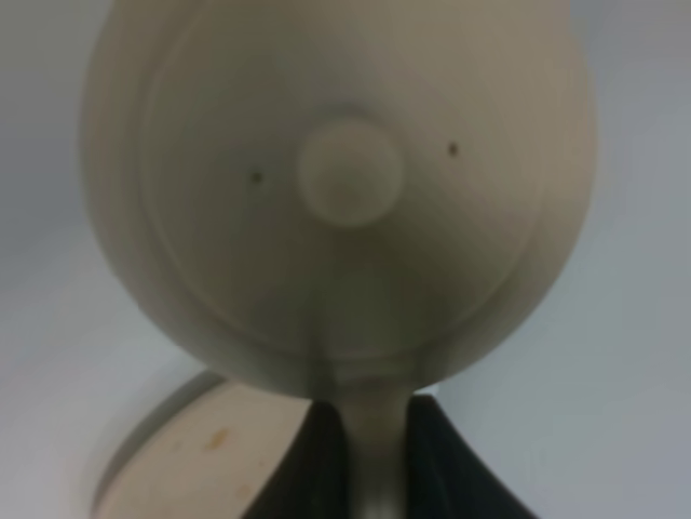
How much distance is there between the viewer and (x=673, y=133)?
297 mm

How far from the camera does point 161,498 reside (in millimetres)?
280

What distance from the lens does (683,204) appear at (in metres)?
0.32

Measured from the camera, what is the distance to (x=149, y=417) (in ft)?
0.83

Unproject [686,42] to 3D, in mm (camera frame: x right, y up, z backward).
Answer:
(143, 92, -273)

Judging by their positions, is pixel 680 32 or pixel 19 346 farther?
pixel 680 32

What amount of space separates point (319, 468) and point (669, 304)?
1.033ft

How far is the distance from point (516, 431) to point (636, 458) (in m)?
0.09

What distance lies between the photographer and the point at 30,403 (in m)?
0.20

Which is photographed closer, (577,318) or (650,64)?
(650,64)

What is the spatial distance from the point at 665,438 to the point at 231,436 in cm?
27.5

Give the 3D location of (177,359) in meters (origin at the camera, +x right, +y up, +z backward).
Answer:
(-0.063, -0.036, -0.247)

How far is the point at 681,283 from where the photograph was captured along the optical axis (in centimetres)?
34.0

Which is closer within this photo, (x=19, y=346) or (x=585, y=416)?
(x=19, y=346)

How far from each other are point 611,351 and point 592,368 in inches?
0.80

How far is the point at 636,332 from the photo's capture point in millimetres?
371

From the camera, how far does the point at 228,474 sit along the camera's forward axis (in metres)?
0.31

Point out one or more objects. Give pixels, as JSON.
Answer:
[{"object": "brown teapot", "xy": [347, 204]}]
